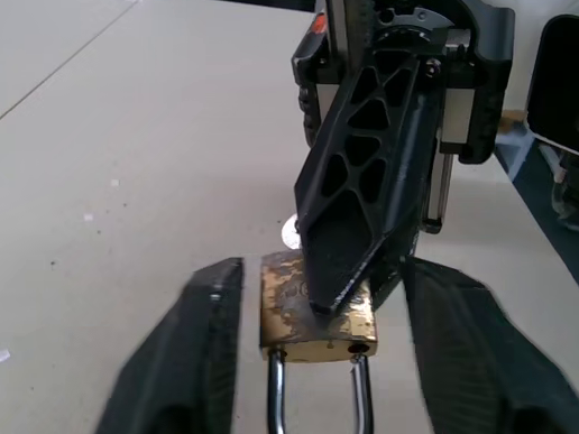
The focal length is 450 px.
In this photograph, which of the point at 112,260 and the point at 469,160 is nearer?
the point at 469,160

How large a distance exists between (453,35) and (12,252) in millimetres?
215

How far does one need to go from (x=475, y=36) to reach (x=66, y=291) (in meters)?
0.192

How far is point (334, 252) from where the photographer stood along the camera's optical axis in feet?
0.287

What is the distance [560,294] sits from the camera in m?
0.248

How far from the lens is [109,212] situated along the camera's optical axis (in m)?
0.248

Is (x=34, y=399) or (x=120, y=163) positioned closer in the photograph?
(x=34, y=399)

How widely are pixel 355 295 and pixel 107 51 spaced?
0.433m

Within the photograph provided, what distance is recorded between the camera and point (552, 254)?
0.274 metres

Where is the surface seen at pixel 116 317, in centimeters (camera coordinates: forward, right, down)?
(19.4, -7.8, 4.5)

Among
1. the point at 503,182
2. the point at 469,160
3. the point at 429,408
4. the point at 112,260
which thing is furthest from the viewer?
the point at 503,182

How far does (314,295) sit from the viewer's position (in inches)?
3.37

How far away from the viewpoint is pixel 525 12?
131 millimetres

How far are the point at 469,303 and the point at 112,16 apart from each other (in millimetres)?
558

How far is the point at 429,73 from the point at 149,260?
0.163 meters

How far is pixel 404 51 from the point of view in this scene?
0.117 m

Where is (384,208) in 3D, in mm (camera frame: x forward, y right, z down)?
(88, 19, -2)

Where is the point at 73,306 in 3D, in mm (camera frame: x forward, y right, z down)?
(195, -98, 41)

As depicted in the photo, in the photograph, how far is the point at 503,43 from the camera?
118 millimetres

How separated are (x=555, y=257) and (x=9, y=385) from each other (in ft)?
0.969

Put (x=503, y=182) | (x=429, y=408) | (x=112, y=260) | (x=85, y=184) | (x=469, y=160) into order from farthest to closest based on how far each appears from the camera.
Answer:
(x=503, y=182)
(x=85, y=184)
(x=112, y=260)
(x=469, y=160)
(x=429, y=408)

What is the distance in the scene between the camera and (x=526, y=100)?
0.439ft

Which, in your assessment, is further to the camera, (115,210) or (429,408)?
(115,210)
